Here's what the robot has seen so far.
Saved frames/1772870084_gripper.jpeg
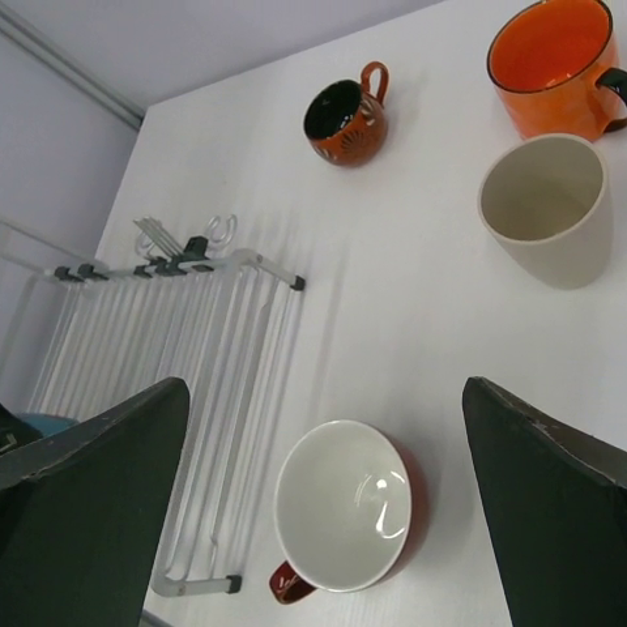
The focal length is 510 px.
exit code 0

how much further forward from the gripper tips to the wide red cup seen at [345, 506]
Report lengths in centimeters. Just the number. 6.7
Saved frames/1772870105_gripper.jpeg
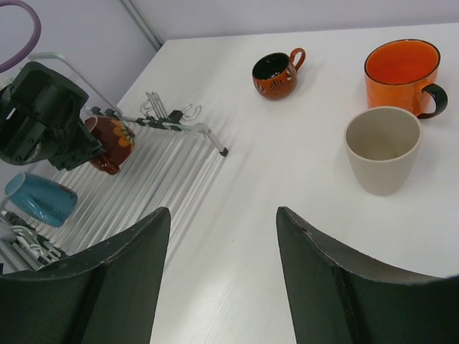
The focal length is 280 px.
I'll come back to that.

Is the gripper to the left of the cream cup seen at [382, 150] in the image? yes
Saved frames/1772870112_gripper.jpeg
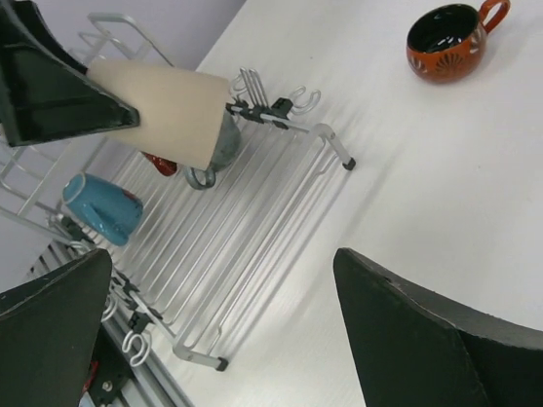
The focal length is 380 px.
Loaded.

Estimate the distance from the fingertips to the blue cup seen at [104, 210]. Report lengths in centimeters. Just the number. 44.8
